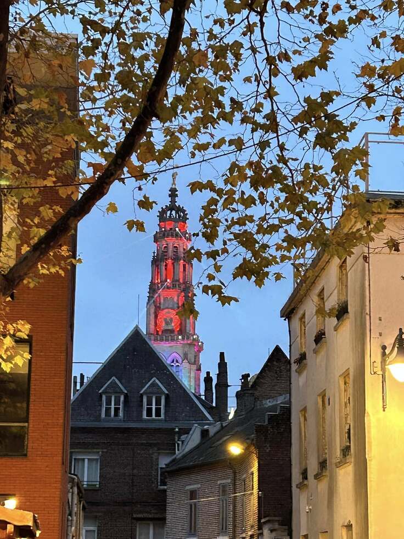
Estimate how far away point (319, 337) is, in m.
22.20
